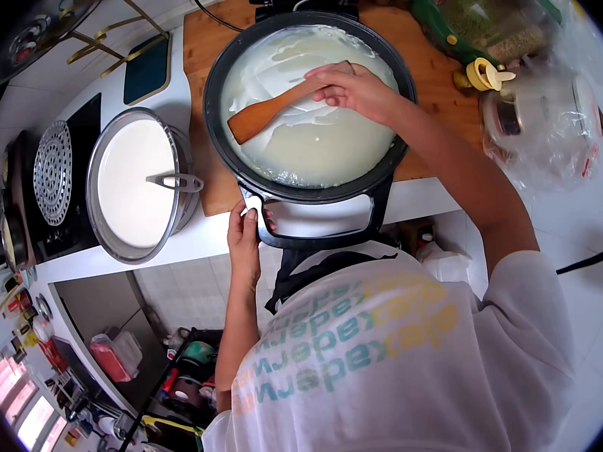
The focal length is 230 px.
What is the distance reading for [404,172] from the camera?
1.336 ft

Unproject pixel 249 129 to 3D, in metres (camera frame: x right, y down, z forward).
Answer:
(-0.081, -0.149, 0.329)

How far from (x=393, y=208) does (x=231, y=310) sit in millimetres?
379

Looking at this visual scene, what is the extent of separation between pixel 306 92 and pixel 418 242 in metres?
0.92

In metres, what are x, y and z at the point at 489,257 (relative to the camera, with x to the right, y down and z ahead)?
(0.217, 0.035, 0.200)

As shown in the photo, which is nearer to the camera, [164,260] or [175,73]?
[175,73]

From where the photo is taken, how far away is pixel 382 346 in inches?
6.08

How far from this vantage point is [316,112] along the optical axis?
13.31 inches

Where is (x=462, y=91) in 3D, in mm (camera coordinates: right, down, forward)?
(354, -304, 358)

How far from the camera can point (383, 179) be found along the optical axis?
1.102 ft

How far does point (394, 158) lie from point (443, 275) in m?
0.63

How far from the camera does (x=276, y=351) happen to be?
0.657 feet

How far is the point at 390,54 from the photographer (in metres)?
0.29

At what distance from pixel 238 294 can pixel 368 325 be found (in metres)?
0.21

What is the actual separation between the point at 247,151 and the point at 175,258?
0.33 m

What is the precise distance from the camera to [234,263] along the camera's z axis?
335mm

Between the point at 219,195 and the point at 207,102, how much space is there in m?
0.17

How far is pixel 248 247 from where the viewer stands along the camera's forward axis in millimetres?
329

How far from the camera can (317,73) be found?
25.5 cm
